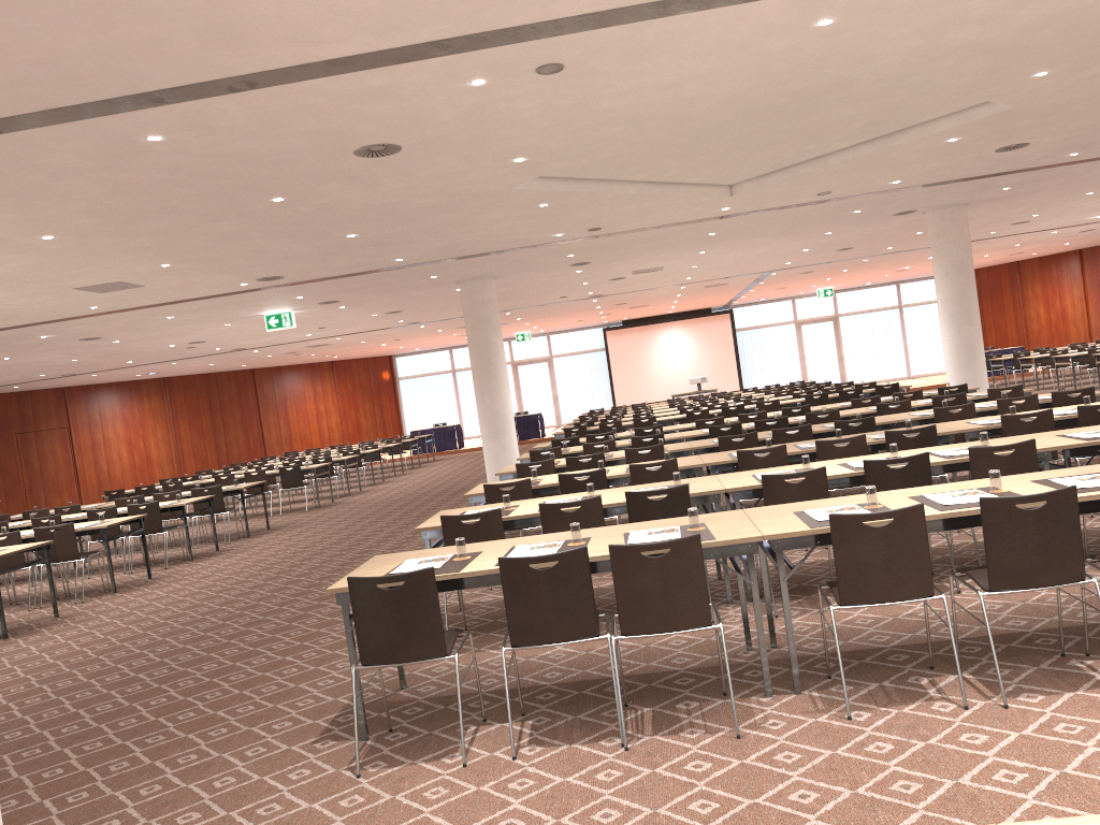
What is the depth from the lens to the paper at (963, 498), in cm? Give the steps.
Edge pixels: (931, 501), (992, 494)
Real size across the line of sight ≈ 32.4 cm
Apparent size = √((992 − 931)² + (501 − 494)²) = 61 px
Focal length ≈ 950 px
Distance from the camera = focal length × real size / apparent size = 950 × 32.4 / 61 = 504.6 cm
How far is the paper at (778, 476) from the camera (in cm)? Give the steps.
Edge pixels: (756, 477), (801, 476)
Real size across the line of sight ≈ 33.4 cm
Apparent size = √((801 − 756)² + (477 − 476)²) = 45 px
Distance from the camera = focal length × real size / apparent size = 950 × 33.4 / 45 = 705.1 cm
